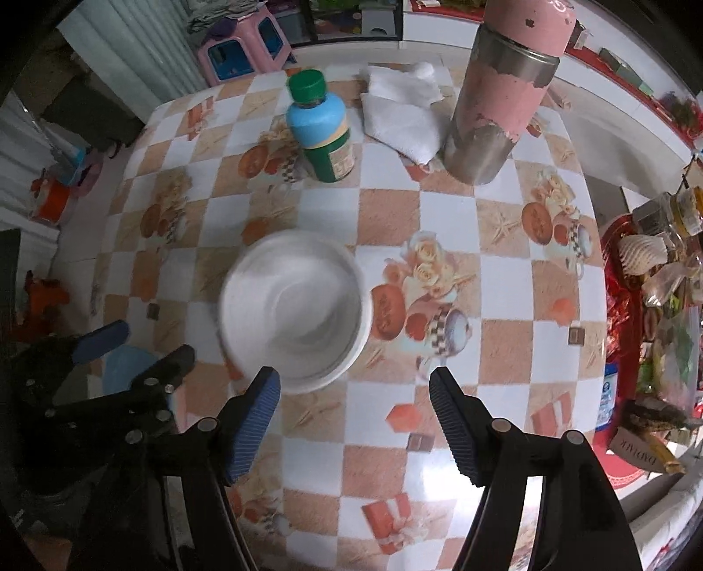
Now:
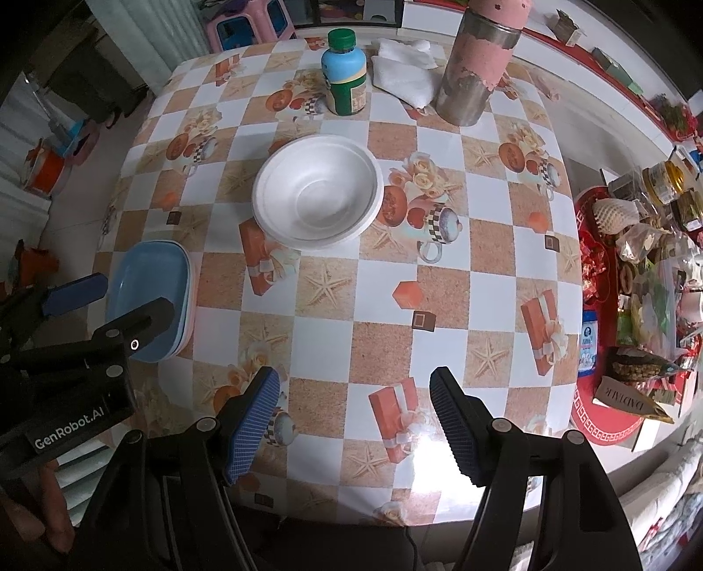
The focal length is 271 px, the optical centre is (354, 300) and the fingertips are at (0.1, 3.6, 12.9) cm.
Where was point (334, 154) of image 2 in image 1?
[311, 255]
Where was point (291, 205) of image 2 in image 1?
[266, 317]
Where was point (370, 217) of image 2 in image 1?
[359, 345]
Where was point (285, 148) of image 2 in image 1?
[253, 248]
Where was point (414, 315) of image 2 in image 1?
[410, 437]
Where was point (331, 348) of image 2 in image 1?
[322, 466]
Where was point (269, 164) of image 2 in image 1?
[237, 268]
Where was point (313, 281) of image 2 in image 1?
[299, 403]
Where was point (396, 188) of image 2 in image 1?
[393, 287]
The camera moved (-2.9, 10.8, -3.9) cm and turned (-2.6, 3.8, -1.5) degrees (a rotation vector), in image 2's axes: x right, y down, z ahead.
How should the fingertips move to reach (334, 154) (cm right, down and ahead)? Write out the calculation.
In image 1: (311, 255)
Lens distortion: too large to triangulate
Depth: about 26.5 cm
Right of the camera: about -2.2 cm
Down from the camera: about -15.9 cm
From the fingertips = (right, down, depth) - fingertips = (-2.2, -15.9, 26.5) - (0.1, 3.6, 12.9) = (-2.3, -19.5, 13.6) cm
Would the fingertips close on that exact spot? no
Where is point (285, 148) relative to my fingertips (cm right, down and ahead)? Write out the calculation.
In image 1: (253, 248)
Lens distortion: too large to triangulate
Depth: about 24.9 cm
Right of the camera: about -7.3 cm
Down from the camera: about -16.1 cm
From the fingertips = (right, down, depth) - fingertips = (-7.3, -16.1, 24.9) - (0.1, 3.6, 12.9) = (-7.4, -19.7, 12.0) cm
Would the fingertips close on that exact spot? no
